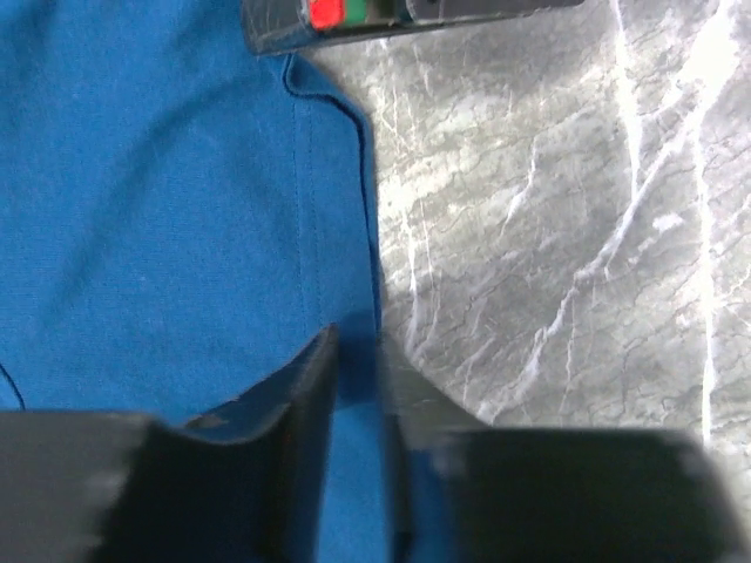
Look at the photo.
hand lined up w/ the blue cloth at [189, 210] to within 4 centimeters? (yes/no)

No.

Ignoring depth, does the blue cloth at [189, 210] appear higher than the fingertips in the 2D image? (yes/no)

Yes.

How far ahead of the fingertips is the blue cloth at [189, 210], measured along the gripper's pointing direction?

4.2 centimeters from the fingertips.

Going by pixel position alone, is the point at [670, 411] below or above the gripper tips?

The point at [670, 411] appears below the gripper tips in the picture.

